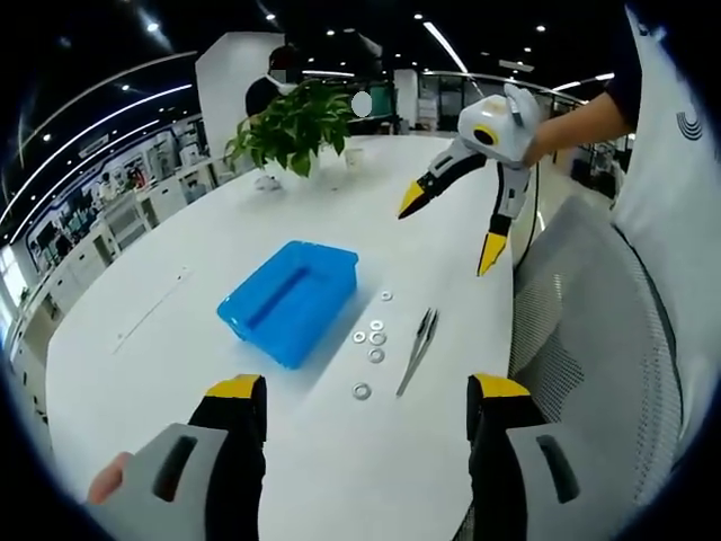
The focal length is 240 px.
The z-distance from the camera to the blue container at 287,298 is 13 inches.
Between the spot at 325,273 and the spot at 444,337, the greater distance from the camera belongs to the spot at 325,273.
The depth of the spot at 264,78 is 40 inches.
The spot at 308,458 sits 7 inches from the camera.
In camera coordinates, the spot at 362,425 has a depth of 8 inches.
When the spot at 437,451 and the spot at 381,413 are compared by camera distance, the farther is the spot at 381,413.
